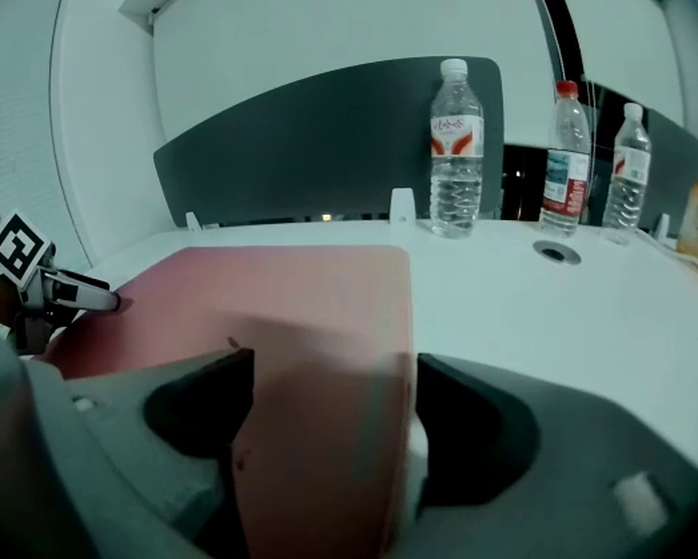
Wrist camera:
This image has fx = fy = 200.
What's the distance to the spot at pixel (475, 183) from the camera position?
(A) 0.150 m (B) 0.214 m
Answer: B
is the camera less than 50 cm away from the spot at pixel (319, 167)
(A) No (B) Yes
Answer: B
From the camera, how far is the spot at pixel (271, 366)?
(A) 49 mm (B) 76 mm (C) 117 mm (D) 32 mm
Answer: C
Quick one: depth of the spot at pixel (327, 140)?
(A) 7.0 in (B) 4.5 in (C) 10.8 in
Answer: C
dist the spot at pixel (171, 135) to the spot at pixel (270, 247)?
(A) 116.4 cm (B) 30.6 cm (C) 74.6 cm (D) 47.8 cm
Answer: C
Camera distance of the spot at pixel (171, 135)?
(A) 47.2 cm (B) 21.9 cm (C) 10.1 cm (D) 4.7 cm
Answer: A
